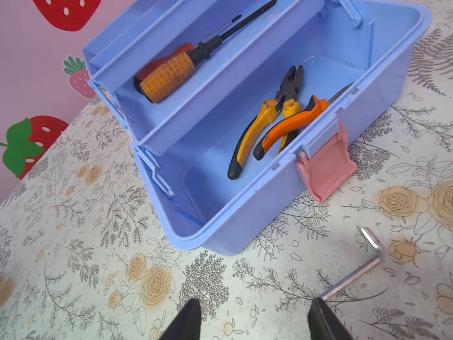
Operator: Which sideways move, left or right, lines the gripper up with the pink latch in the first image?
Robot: right
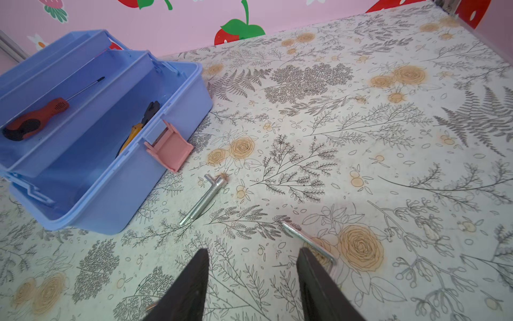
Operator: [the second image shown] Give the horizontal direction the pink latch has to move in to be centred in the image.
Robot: right
